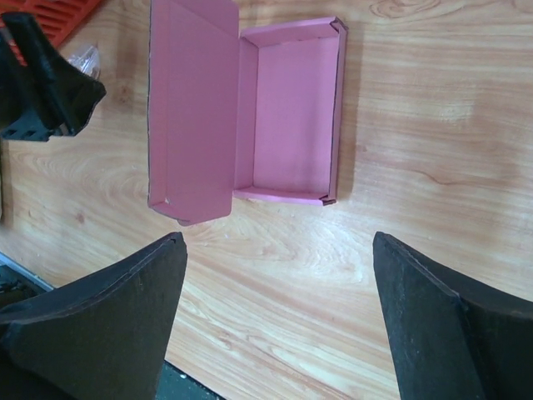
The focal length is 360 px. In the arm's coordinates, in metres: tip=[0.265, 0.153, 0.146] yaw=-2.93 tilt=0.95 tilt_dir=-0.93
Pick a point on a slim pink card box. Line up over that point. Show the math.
Slim pink card box: pixel (244, 102)
Going straight down, the gripper lands at: (363, 215)
Gap right in the image ~ -0.093 m
Gap up in the image ~ 0.091 m
Image right, in the arm's axes = (cos(yaw), sin(yaw)) = (cos(-2.93), sin(-2.93)) = (-0.978, -0.210)
Image up, in the arm's axes = (-sin(yaw), cos(yaw)) = (0.210, -0.978)
Move = gap right * image right + gap up * image up = -0.093 * (-0.978, -0.210) + 0.091 * (0.210, -0.978) = (0.110, -0.069) m
Target = tip + move = (0.265, 0.153) + (0.110, -0.069) = (0.375, 0.084) m
Length of the move = sqrt(0.110**2 + (-0.069)**2) = 0.130 m
Lined up before the move (within 0.02 m)? 0.130 >= 0.02, so no
